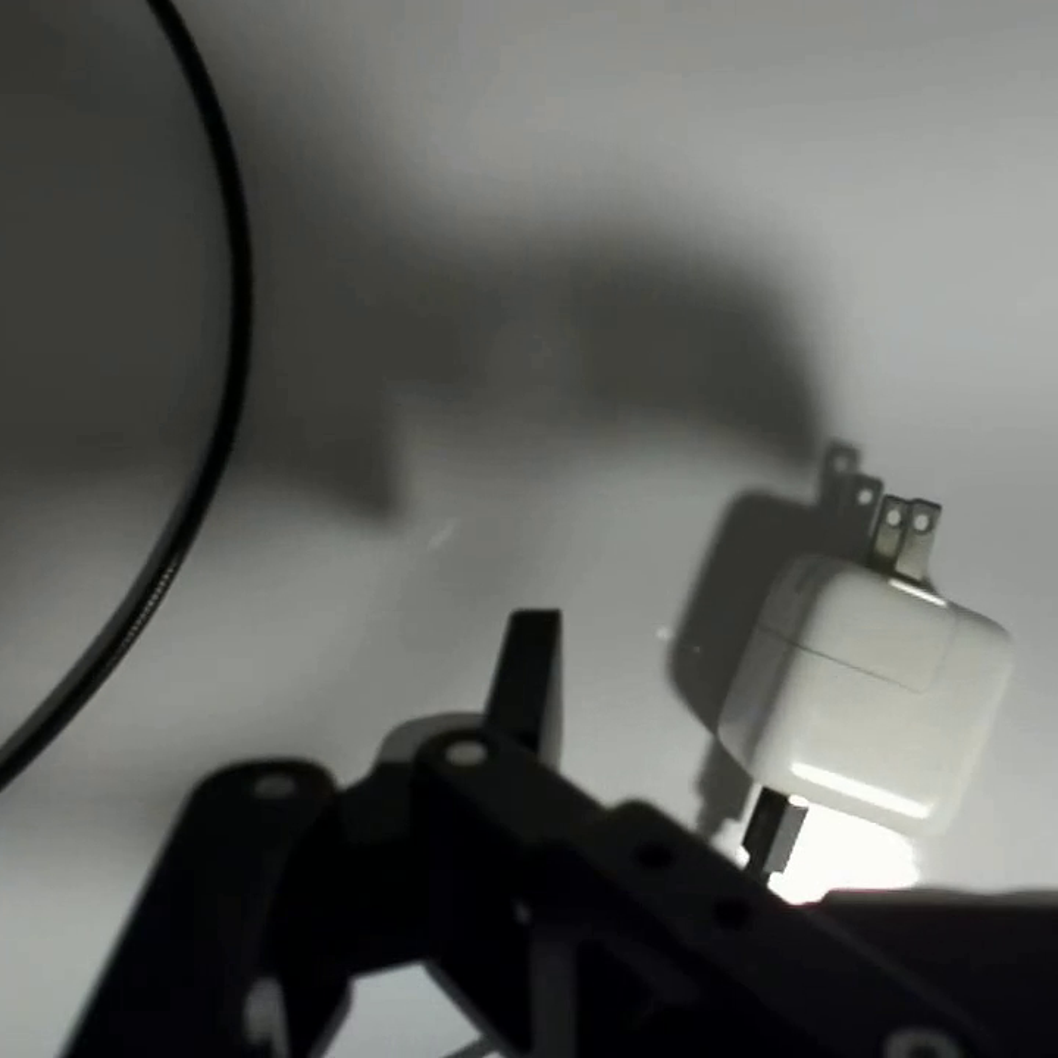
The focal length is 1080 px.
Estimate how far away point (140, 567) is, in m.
0.20
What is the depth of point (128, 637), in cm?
19.7
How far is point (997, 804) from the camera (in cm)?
24.0
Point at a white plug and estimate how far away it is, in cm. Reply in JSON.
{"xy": [863, 700], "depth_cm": 19.7}
